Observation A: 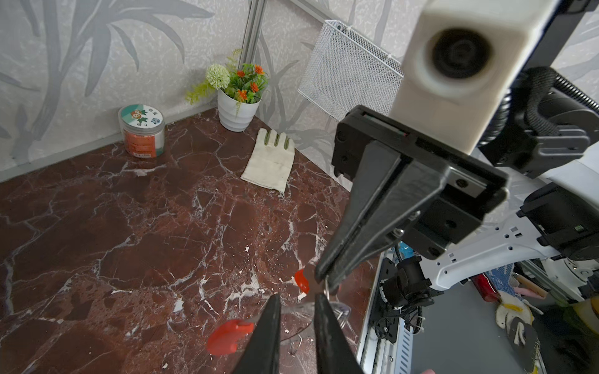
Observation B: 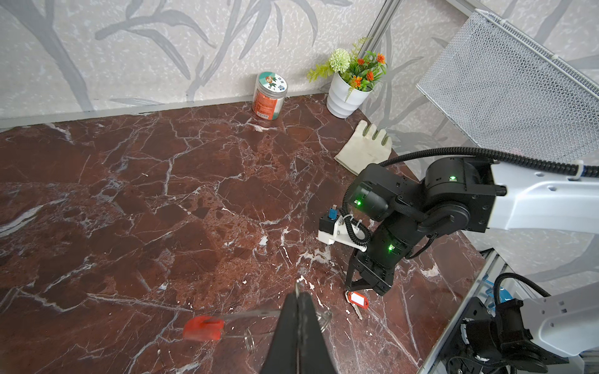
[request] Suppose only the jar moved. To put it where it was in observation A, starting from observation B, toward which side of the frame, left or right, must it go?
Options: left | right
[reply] left
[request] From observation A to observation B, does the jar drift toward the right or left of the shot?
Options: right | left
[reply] right
